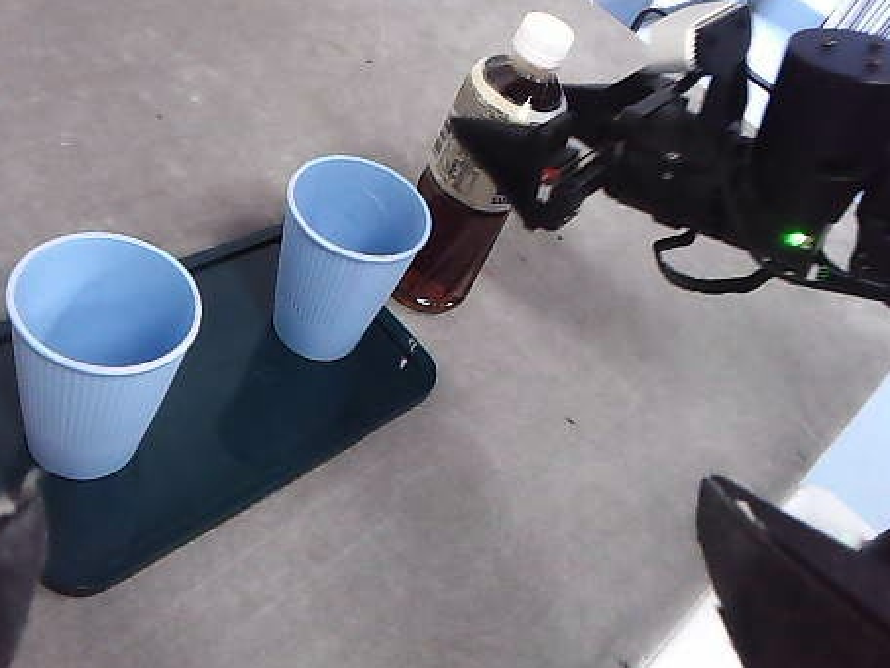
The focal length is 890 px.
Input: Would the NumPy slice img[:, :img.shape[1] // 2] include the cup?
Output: yes
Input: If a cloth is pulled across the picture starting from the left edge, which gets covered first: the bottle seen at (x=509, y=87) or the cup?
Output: the cup
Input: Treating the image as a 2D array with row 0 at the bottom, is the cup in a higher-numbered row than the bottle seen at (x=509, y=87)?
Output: no
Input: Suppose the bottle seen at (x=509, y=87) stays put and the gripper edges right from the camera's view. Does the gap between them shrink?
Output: yes
